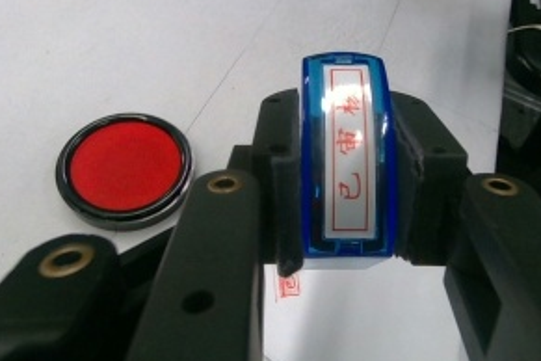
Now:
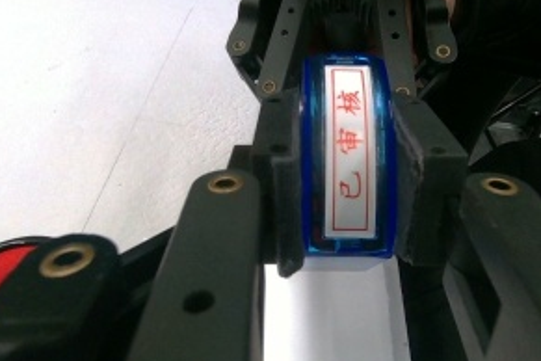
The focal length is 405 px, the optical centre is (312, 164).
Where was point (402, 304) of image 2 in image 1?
hidden
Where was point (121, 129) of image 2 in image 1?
[244, 35]
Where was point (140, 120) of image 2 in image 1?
[262, 30]
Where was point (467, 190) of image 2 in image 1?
on the gripper
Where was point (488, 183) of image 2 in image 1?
on the gripper
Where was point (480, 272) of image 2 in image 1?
on the gripper
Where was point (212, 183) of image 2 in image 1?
on the gripper
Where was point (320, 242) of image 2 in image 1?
on the gripper
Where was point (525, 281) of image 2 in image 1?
on the gripper
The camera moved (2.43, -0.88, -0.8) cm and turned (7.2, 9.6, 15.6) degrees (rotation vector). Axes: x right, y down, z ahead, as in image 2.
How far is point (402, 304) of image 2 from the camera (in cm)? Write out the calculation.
Same point in image 1: hidden, so can't triangulate
Estimated depth: about 24.9 cm
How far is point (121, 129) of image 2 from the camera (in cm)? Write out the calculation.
Same point in image 1: (244, 35)
Lens distortion: small
With the camera's turn undone = (244, 35) rotated by (-7.2, -9.6, -15.6) degrees = (149, 116)
Disparity in x = 149 - 121 = 28 px
Pixels from centre = 149 - 312 = -163 px
Depth = (focal length * move right - pixels from centre * move ahead) / disparity = (405 * 2.43 - (-163) * (-0.8)) / 28 = (984.15 - 130.4) / 28 = 853.75 / 28 = 30.5 cm
